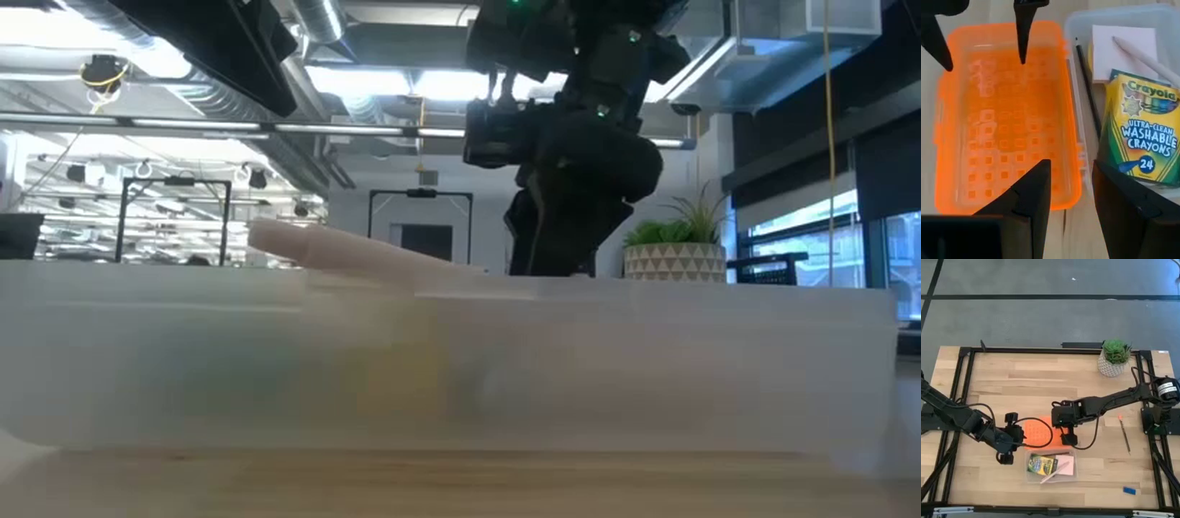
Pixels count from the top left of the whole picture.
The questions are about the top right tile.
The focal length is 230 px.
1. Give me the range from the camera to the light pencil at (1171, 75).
Roughly 23.6 cm.
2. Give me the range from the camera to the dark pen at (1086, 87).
Roughly 27.2 cm.
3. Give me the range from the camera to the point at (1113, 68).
Roughly 24.3 cm.
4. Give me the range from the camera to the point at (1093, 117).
Roughly 26.0 cm.
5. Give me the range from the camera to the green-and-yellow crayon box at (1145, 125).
Roughly 21.4 cm.
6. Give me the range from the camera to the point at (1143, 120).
Roughly 21.5 cm.
